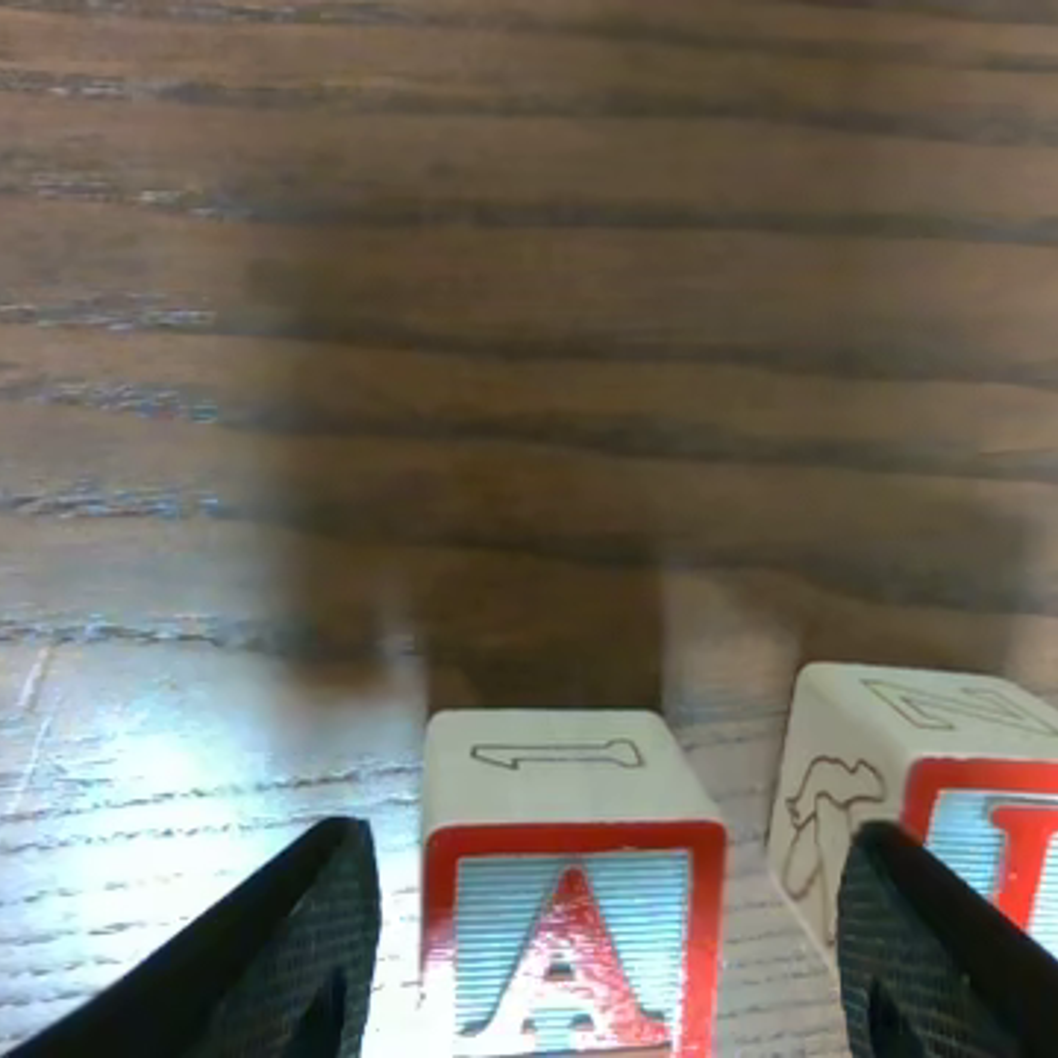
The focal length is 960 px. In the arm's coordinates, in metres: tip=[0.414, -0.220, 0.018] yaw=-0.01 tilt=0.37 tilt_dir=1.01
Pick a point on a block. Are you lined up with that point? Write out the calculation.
Block: at (571, 862)
Where the gripper would land: (590, 868)
Error right in the picture ≈ -0.003 m
Error up in the picture ≈ 0.003 m
Picture right, in the arm's axes = (cos(yaw), sin(yaw)) = (cos(-0.01), sin(-0.01)) = (1.000, -0.010)
Picture up, in the arm's axes = (-sin(yaw), cos(yaw)) = (0.010, 1.000)
Move = error right * picture right + error up * picture up = -0.003 * (1.000, -0.010) + 0.003 * (0.010, 1.000) = (-0.003, 0.003) m
Target = tip + move = (0.414, -0.220) + (-0.003, 0.003) = (0.411, -0.217) m
Distance to move = sqrt((-0.003)^2 + 0.003^2) = 0.004 m
Lined up (within 0.02 m)? 0.004 < 0.02, so yes
